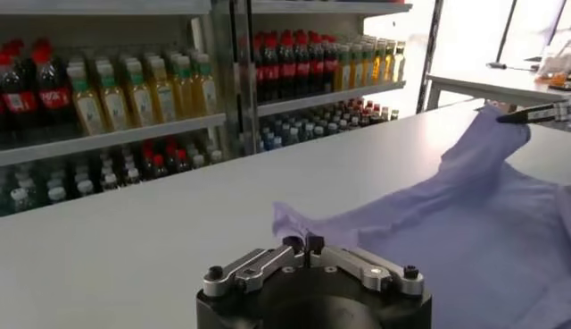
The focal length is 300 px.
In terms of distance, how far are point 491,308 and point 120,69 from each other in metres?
1.009

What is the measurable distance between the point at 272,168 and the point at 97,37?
3.065ft

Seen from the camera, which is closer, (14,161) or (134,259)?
(134,259)

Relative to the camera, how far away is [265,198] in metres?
0.441

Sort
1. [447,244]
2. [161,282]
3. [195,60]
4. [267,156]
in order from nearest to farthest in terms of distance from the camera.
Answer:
[161,282] → [447,244] → [267,156] → [195,60]

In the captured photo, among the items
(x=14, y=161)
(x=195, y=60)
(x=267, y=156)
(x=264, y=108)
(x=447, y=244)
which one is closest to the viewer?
(x=447, y=244)

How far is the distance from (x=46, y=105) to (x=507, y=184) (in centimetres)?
106.2

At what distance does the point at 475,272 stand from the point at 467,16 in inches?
120.99

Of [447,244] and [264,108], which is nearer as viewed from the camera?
[447,244]

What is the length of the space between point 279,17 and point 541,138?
1.116 meters

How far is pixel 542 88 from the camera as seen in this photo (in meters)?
1.057

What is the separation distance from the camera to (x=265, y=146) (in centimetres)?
126.0

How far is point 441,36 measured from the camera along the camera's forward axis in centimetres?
252.0

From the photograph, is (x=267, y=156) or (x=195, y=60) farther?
(x=195, y=60)

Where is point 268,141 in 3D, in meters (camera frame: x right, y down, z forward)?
(-0.074, -0.116, 1.242)

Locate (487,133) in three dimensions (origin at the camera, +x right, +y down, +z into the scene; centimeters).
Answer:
(30.4, -5.4, 44.0)

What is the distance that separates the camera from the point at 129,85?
0.881 meters

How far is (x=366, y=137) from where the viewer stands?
2.159 ft

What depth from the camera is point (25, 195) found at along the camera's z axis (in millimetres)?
824

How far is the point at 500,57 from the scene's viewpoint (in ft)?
10.060

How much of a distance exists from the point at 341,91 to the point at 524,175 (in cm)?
90.3

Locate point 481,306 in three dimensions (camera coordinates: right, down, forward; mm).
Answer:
(184, 128, 274)

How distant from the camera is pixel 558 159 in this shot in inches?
22.28
